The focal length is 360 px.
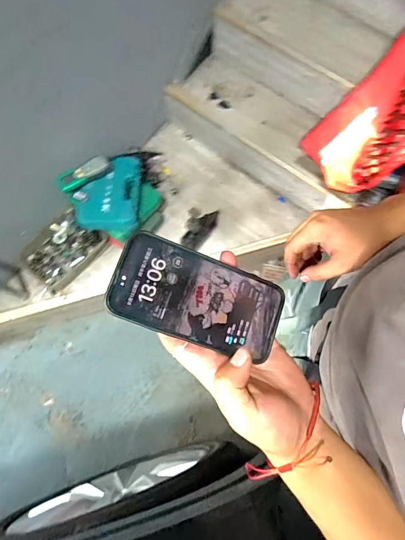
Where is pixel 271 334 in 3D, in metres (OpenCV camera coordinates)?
(0.061, 0.057, 0.315)

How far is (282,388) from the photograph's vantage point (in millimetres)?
307

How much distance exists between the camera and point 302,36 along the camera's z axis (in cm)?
119.6

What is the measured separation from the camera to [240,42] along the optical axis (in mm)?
1272

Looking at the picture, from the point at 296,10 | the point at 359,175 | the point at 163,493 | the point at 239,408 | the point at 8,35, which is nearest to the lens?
the point at 239,408

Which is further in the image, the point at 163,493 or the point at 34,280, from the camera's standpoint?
the point at 34,280

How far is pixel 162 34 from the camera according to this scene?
4.276ft

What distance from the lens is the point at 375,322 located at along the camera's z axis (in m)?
0.315

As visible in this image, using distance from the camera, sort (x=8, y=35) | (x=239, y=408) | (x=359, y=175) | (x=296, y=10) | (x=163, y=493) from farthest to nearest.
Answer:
1. (x=296, y=10)
2. (x=8, y=35)
3. (x=359, y=175)
4. (x=163, y=493)
5. (x=239, y=408)

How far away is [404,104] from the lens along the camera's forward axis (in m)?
0.690

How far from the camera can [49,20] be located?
1.048 meters

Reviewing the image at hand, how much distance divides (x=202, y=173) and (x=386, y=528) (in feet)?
4.186

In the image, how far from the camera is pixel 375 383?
11.71 inches

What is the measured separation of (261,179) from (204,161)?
0.775 ft

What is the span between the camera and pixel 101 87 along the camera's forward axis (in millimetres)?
1296

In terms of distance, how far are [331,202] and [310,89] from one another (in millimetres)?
398

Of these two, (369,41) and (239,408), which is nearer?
(239,408)

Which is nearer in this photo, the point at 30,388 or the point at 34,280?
the point at 34,280

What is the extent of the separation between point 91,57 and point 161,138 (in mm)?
384

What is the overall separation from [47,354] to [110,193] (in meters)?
0.660

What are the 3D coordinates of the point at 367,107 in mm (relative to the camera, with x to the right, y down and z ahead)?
(352, -347, 753)

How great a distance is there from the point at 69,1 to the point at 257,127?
68.1 cm

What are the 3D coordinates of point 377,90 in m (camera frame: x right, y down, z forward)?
(0.342, -0.350, 0.687)
